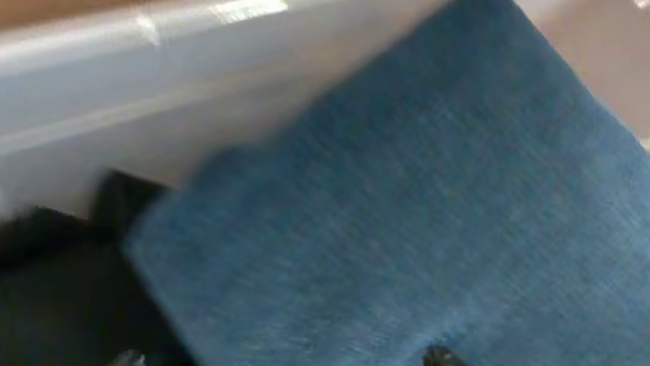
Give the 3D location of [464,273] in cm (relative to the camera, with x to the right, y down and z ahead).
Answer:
(4.4, 2.9, 17.3)

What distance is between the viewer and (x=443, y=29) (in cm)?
19.5

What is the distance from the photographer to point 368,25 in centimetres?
20.6

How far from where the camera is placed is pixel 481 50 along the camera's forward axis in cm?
19.7

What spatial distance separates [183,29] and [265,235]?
6.6 centimetres

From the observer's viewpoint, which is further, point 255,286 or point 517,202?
point 517,202

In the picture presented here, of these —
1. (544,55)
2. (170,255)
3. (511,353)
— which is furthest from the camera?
(544,55)

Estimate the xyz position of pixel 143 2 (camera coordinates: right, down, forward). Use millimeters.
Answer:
(-101, -100, 294)

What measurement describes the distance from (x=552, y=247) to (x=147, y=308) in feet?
0.468

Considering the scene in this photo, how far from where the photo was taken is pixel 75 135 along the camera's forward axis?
0.192m

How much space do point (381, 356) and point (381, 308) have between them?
14mm

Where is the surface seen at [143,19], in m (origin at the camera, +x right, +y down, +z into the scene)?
(-0.051, -0.046, 0.149)

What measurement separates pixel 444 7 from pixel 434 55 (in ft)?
0.072

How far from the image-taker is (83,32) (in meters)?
0.142

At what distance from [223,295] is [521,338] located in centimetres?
9.5

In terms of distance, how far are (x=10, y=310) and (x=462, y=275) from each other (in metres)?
0.154

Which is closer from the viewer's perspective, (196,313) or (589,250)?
(196,313)

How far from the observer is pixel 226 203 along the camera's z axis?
0.499ft

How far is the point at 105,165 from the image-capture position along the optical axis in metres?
0.221

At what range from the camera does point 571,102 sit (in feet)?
0.659

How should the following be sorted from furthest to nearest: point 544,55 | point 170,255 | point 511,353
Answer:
point 544,55
point 511,353
point 170,255

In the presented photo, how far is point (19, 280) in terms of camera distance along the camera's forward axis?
0.601ft

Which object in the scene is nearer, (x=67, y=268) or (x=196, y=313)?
(x=196, y=313)
